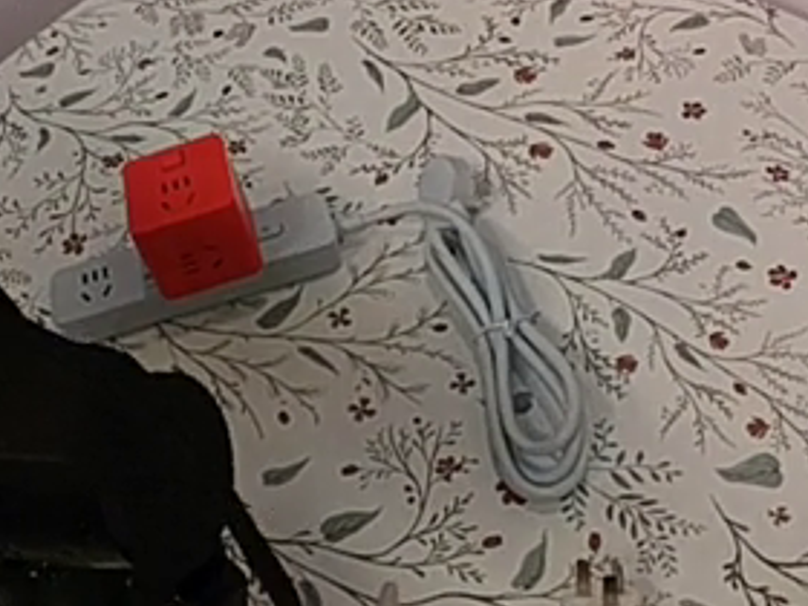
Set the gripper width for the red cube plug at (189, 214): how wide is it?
Approx. 2.4 inches
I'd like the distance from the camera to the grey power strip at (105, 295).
Approx. 23.0 inches
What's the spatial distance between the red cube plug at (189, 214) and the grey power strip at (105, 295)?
Approx. 4.1 inches
